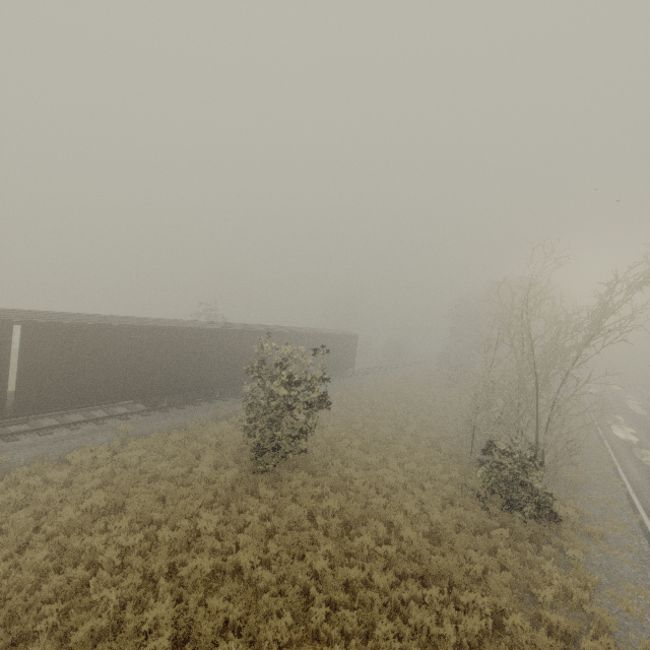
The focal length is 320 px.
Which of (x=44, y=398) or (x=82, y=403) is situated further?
(x=82, y=403)

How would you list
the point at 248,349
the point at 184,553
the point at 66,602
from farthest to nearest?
the point at 248,349, the point at 184,553, the point at 66,602

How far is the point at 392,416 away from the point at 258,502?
523 inches

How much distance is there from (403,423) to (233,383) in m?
11.7

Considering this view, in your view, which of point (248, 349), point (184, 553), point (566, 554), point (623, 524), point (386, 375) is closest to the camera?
point (184, 553)

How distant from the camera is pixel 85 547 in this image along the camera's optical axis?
8.15m

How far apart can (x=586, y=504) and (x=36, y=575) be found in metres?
19.2

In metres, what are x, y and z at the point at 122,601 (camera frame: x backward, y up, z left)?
(-7.18, -6.11, 4.47)

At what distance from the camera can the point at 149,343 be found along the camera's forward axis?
52.8ft

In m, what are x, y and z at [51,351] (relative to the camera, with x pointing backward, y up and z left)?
(-12.84, -1.06, 10.82)

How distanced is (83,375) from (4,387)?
246 cm

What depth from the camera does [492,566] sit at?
9.50 metres

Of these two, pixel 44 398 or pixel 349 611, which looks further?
pixel 44 398

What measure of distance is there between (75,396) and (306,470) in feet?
33.7

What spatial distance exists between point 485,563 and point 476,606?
1511 mm

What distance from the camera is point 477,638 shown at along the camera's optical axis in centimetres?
698

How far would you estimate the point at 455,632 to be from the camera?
717 centimetres

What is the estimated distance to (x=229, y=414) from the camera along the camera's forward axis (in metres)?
19.5

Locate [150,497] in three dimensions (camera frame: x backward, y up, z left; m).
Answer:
(-10.23, -5.42, 5.48)

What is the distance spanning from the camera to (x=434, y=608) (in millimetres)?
7941

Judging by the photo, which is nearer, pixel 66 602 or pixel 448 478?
pixel 66 602

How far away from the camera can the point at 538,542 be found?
10.9 m
